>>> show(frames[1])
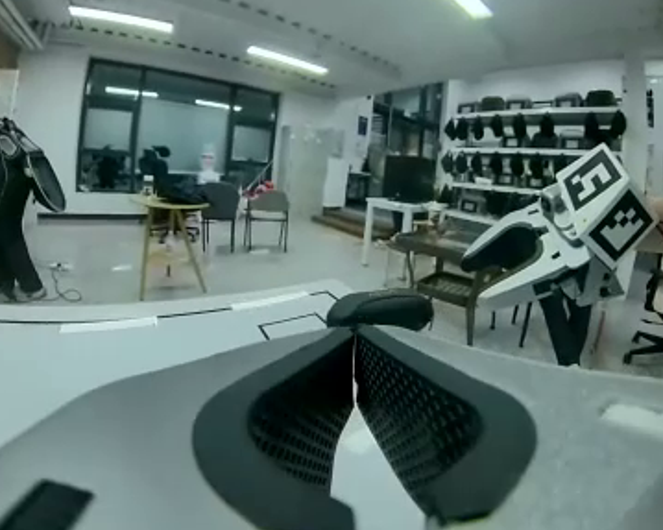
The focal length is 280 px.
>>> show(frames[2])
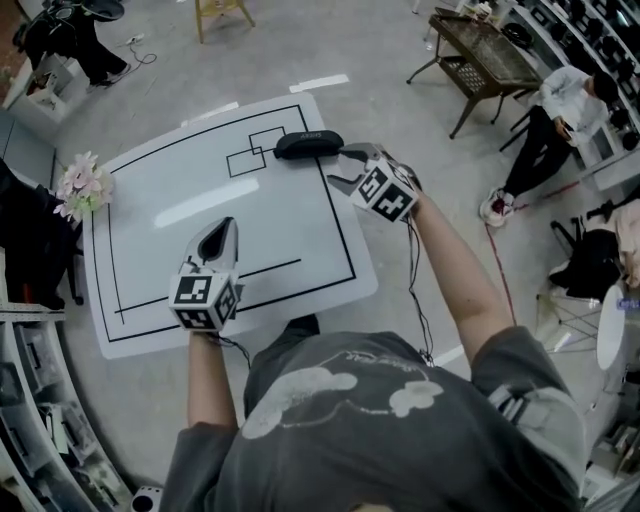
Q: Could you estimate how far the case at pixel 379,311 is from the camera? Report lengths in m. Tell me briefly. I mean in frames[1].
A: It's about 0.39m away.
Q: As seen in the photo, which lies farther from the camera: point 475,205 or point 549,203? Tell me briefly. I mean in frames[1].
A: Point 475,205, it's more distant.
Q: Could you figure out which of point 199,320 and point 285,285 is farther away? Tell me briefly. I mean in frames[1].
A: Point 285,285 is the more distant one.
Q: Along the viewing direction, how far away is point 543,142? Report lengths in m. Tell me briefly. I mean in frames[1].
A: It's roughly 2.15m from the lens.
